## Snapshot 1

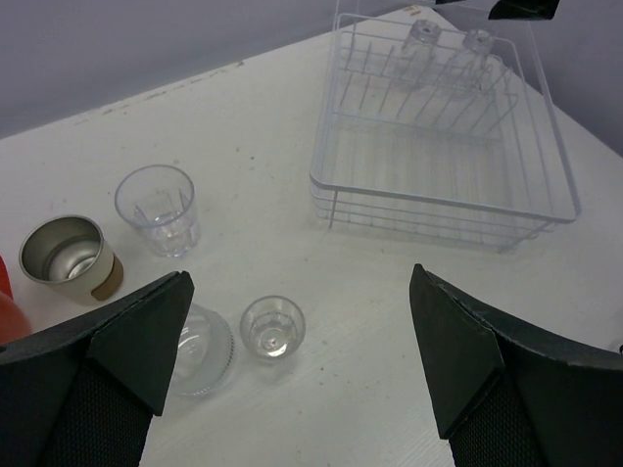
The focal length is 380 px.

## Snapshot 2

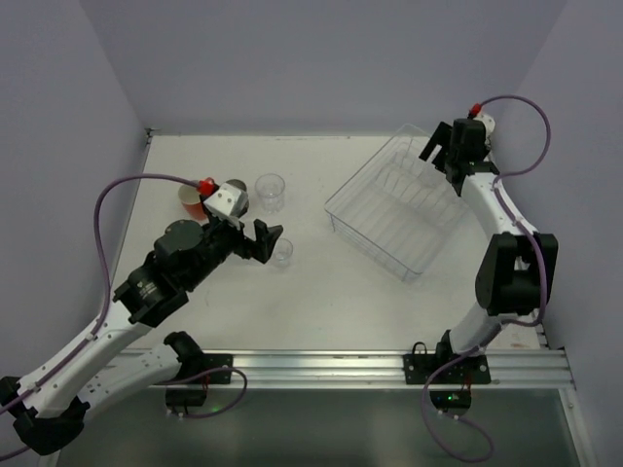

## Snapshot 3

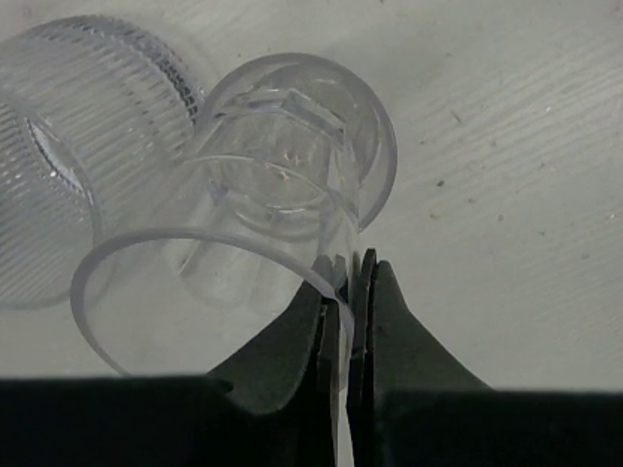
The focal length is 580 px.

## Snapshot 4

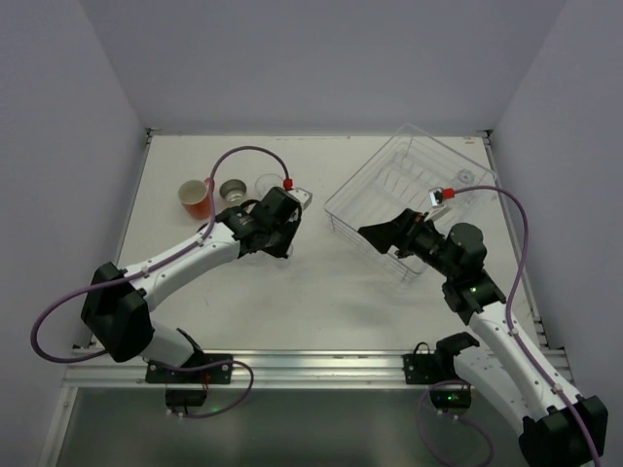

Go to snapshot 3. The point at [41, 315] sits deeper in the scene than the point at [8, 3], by 5.8 cm.
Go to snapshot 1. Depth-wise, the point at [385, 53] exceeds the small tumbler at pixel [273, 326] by 27.6 cm.
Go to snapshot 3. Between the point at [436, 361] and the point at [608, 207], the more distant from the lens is the point at [608, 207].
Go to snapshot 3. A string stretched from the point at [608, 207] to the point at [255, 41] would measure 17.1 cm.
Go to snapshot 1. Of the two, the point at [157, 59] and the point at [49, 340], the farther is the point at [157, 59].
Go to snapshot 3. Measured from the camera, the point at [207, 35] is 24.2 cm away.
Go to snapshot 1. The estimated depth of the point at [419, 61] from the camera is 64.5 cm.
